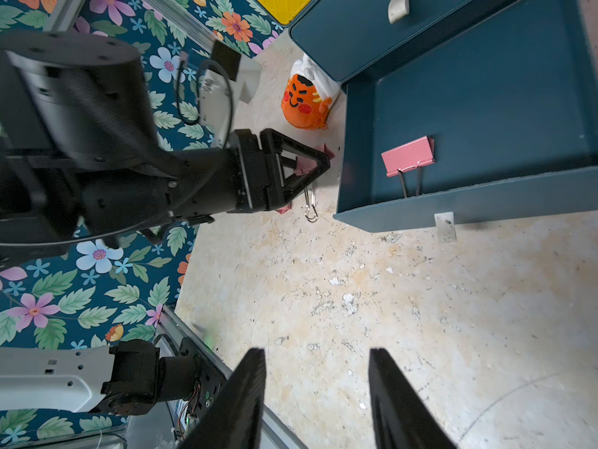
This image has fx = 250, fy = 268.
the point at column 188, row 46 depth (from camera): 76.2cm
the point at column 418, row 148 depth (from camera): 23.0cm
the point at column 585, row 63 depth (from camera): 14.6cm
